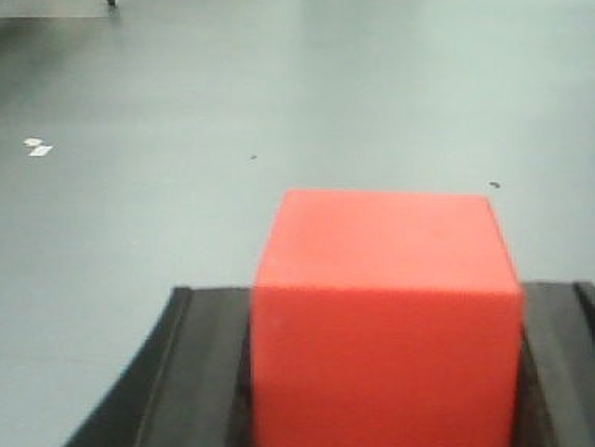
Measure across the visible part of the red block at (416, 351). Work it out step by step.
Real size ≈ 3.3 cm
Opposite edges: (252, 347), (517, 355)
Apparent size = √((517 - 252)² + (355 - 347)²) = 265 px
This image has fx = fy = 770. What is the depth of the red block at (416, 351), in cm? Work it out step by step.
Distance from the camera = focal length × real size / apparent size = 770 × 3.3 / 265 = 9.6 cm
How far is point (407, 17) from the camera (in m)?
3.388
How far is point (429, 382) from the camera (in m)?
0.099
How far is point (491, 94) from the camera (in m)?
2.599
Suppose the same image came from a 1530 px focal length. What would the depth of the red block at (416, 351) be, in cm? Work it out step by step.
Distance from the camera = focal length × real size / apparent size = 1530 × 3.3 / 265 = 19.1 cm
